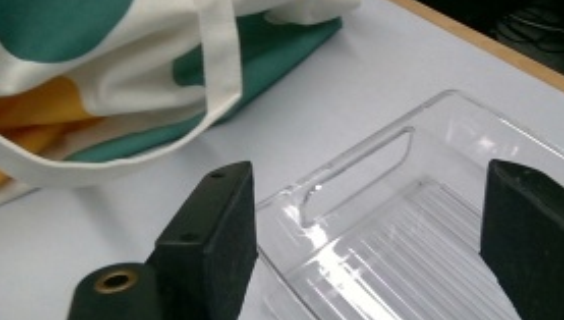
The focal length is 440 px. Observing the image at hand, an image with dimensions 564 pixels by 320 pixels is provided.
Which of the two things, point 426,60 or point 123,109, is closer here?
point 123,109

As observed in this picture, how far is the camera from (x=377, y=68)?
41.5 cm

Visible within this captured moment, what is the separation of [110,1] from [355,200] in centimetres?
19.8

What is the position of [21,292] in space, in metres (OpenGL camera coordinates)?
(-0.149, -0.076, -0.271)

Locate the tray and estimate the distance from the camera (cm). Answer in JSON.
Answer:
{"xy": [430, 253], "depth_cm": 27.3}

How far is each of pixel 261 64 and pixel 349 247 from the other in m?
0.187

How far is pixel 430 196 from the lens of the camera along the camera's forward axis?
11.96 inches

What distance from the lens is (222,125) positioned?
36.5cm

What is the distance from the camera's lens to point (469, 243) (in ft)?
0.907

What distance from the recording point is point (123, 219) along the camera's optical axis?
12.01 inches

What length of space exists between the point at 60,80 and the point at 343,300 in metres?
0.223

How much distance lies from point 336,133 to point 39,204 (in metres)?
0.216

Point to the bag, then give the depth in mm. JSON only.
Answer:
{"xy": [53, 29], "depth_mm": 273}

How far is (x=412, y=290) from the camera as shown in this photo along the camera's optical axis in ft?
0.843

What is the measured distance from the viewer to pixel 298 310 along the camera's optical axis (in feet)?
0.829

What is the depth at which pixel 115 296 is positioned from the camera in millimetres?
63

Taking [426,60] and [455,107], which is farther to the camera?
[426,60]

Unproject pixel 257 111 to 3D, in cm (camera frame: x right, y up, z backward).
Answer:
(-1.9, 4.1, -37.6)

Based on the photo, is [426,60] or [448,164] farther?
[426,60]
